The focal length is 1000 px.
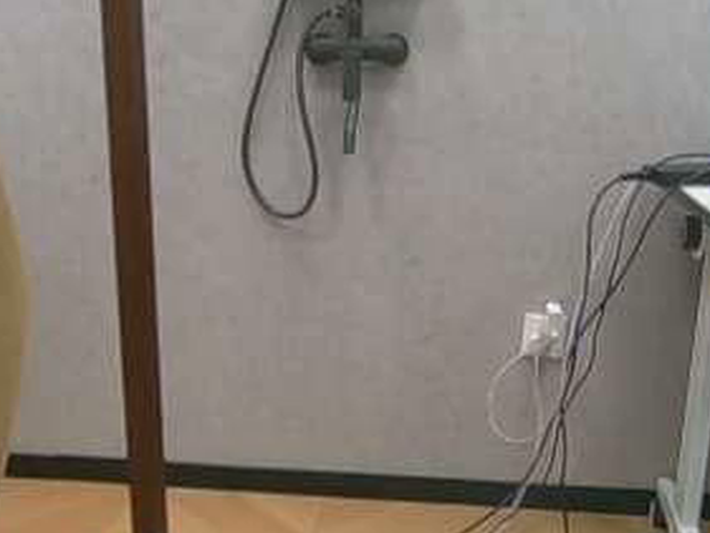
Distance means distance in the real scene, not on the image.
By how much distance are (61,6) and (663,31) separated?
1136 millimetres

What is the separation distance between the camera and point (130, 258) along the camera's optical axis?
1.238 meters

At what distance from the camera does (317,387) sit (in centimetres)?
207.7

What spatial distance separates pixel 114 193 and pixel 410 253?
0.884 m

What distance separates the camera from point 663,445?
6.682 ft

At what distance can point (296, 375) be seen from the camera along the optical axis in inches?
81.60

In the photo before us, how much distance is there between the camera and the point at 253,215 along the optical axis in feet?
6.567

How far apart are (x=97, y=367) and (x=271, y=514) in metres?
0.485

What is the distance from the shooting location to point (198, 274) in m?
2.040

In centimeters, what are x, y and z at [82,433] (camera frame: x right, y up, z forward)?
(-59.4, -36.5, 214.7)

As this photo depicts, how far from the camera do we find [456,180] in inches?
76.83

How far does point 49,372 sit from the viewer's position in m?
2.119

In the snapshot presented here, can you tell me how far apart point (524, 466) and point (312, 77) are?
0.910m

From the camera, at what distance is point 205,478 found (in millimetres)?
2141

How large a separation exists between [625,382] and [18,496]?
130.1 cm

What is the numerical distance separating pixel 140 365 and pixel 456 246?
869mm

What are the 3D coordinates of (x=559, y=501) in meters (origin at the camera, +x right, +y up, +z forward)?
(0.434, -0.499, 2.082)

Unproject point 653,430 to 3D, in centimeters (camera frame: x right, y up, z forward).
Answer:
(61.5, -34.0, 203.3)

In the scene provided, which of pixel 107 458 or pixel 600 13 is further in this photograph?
pixel 107 458

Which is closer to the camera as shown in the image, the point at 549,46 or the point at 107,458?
the point at 549,46
